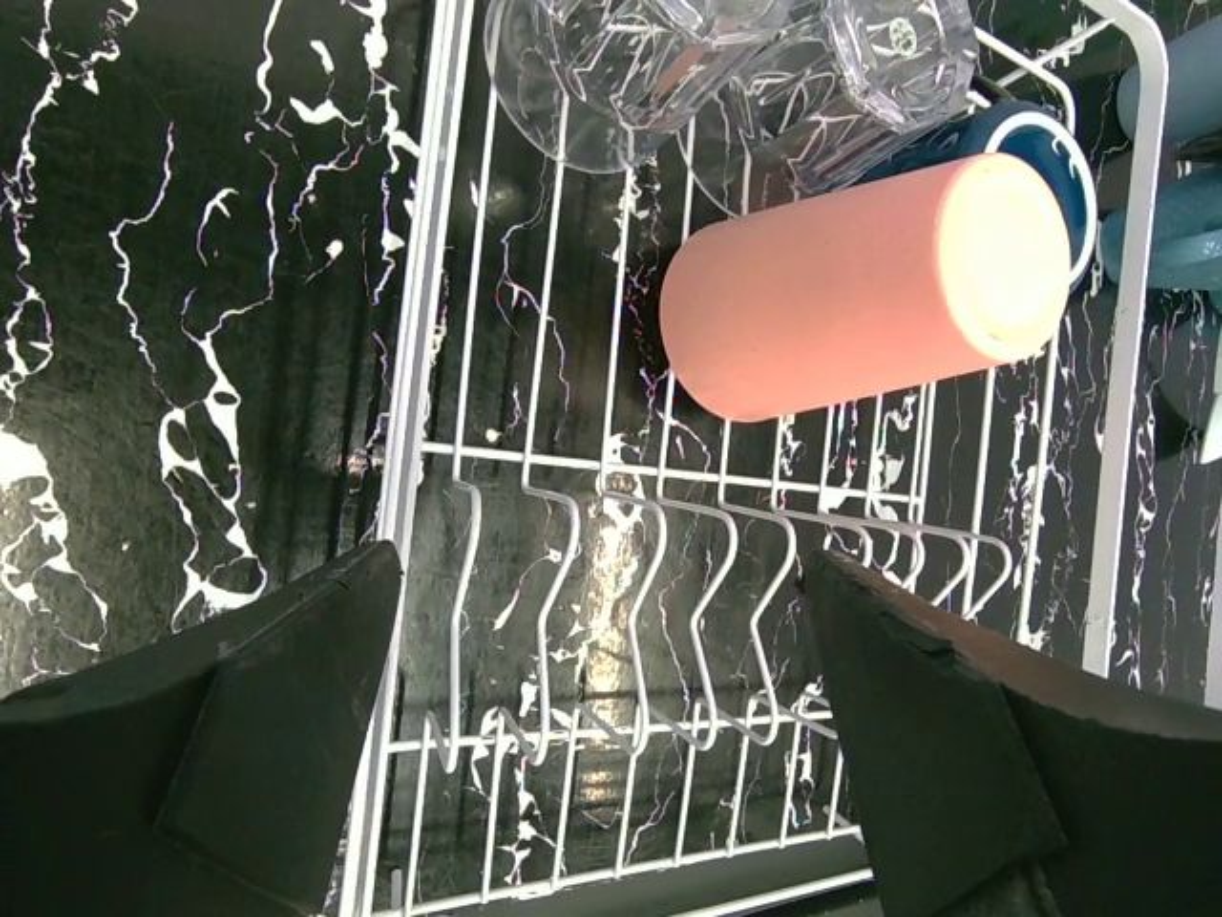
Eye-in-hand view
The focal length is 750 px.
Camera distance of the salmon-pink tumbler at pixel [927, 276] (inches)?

8.1 in

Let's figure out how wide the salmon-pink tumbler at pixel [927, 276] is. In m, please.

0.066 m

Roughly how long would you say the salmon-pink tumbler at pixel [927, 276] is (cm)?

14.3 cm

